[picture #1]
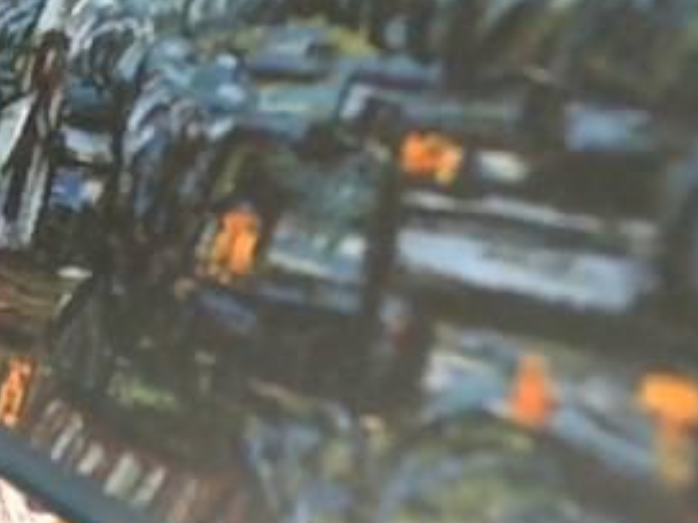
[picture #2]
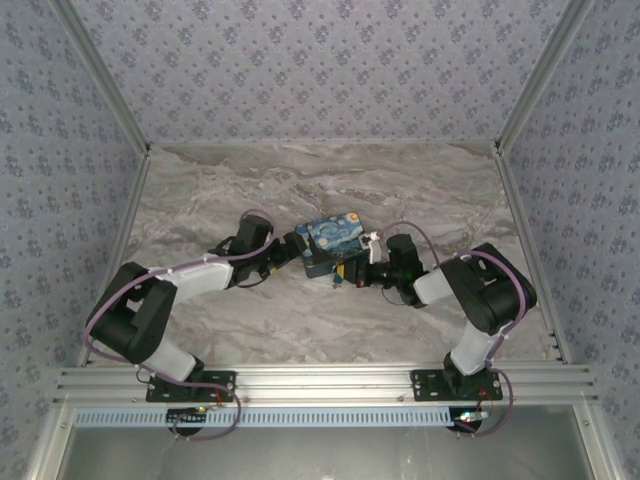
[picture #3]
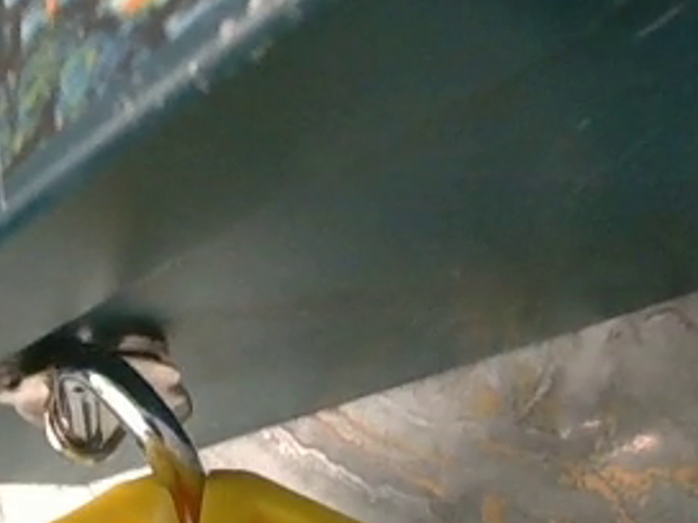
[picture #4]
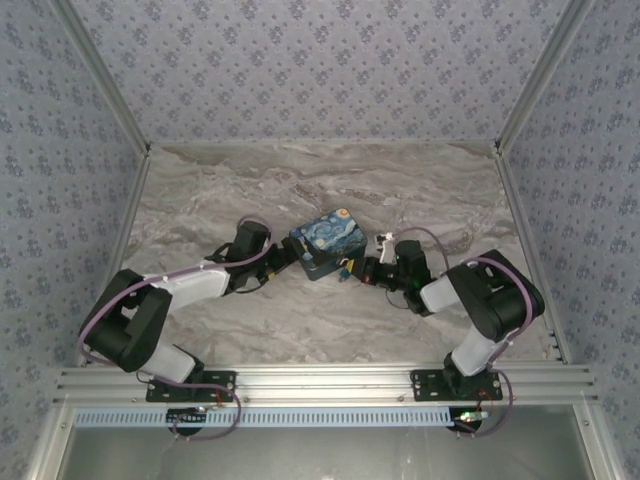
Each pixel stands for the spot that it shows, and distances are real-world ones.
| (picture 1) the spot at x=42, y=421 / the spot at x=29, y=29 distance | 25 millimeters. |
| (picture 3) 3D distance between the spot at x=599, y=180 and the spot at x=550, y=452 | 52 millimeters. |
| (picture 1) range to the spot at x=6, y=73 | 61 millimeters. |
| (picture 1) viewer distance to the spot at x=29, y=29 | 60 millimeters. |
